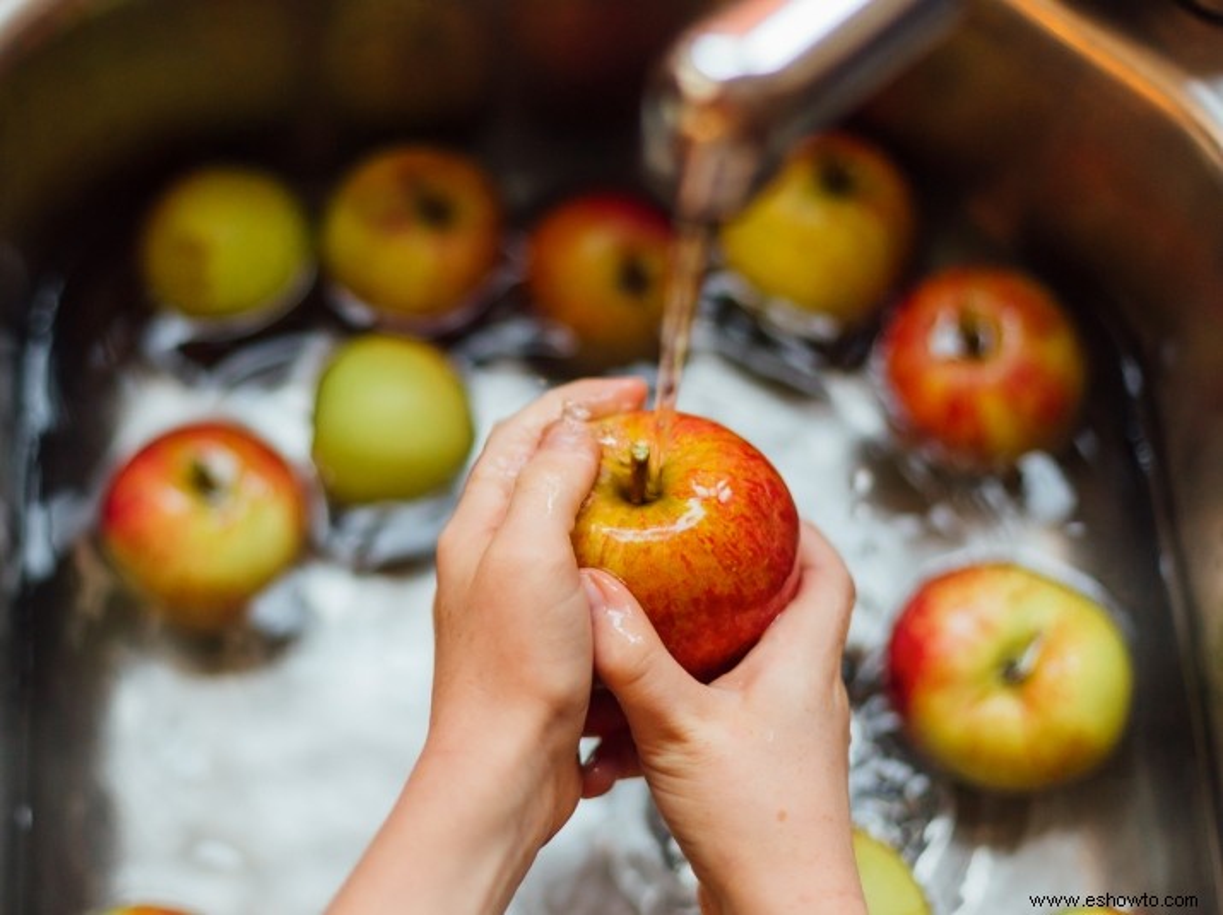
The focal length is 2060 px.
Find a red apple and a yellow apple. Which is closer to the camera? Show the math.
Red apple: pixel (693, 534), depth: about 52.0 cm
Yellow apple: pixel (1010, 678), depth: about 62.1 cm
Comparison: 52.0 < 62.1
Answer: red apple
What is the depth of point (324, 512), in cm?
68.0
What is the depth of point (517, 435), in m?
0.561
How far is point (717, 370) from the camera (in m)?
0.711
